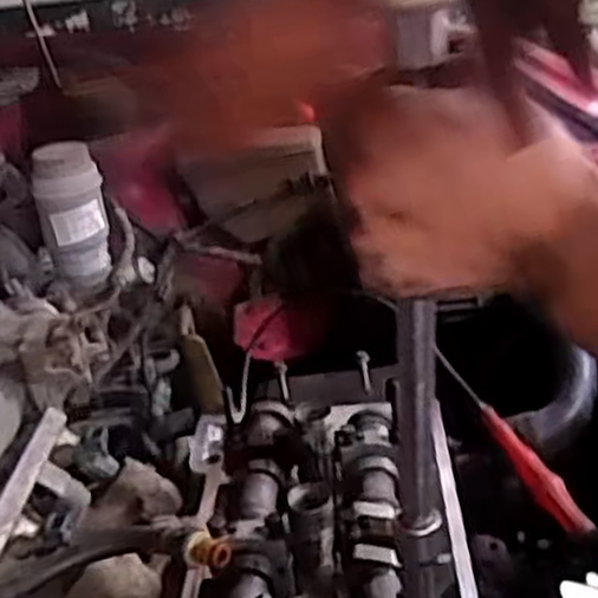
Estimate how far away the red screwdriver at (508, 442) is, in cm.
62.8
